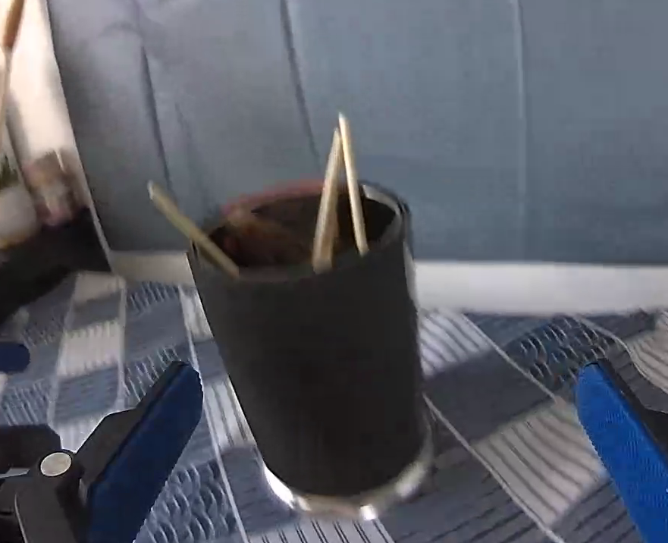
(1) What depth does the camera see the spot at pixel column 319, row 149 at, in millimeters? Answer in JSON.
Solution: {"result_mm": 445}
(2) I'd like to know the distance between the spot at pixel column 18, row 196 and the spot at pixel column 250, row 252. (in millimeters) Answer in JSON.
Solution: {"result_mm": 511}
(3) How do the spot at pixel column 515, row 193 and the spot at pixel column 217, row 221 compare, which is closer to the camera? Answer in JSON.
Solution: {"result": "spot at pixel column 217, row 221"}
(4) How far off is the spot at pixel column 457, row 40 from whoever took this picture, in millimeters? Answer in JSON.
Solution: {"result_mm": 344}
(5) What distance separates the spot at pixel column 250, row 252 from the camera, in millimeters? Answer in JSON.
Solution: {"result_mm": 247}
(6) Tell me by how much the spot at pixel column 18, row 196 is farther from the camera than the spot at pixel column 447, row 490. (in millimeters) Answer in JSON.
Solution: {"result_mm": 296}
